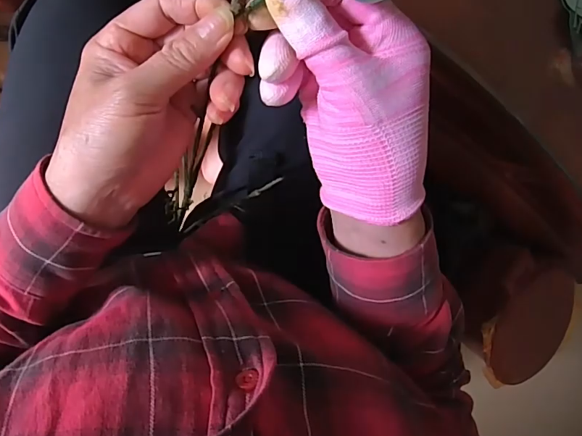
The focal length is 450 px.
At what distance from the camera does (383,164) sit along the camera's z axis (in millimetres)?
201

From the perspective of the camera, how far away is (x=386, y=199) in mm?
212

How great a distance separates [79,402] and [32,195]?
0.363ft

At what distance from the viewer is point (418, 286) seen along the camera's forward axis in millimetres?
258

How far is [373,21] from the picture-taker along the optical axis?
19.7cm

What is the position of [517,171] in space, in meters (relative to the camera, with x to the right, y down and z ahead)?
(0.325, -0.076, 0.573)

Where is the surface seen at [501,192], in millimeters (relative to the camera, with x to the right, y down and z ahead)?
(341, -52, 657)

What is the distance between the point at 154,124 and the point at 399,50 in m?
0.122

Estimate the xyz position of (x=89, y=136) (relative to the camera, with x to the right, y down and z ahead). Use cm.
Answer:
(-8.9, -3.9, 18.5)

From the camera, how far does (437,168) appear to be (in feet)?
2.397

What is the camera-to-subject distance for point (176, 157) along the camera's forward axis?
0.750 feet

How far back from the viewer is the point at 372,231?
237mm

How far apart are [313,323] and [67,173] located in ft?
0.524

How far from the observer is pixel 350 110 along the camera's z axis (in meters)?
0.190

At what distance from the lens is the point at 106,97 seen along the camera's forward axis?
183mm
